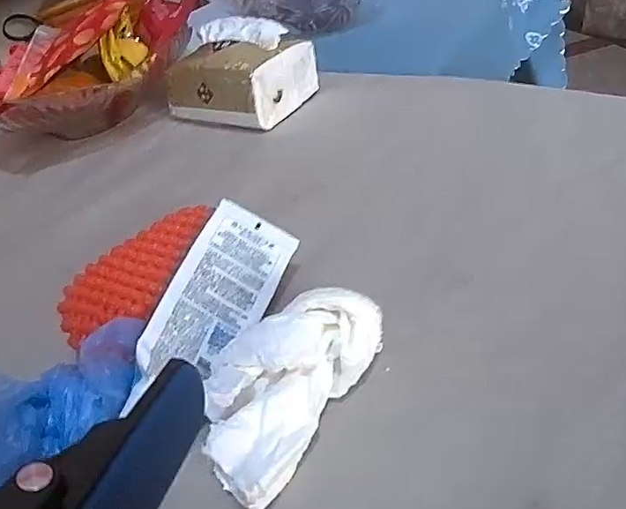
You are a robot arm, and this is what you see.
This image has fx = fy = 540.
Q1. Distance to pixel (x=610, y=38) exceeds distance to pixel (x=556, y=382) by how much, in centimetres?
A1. ~166.2 centimeters

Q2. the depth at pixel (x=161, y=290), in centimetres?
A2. ~24.3 centimeters

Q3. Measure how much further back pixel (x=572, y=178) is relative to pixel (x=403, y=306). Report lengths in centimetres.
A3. ~5.3 centimeters

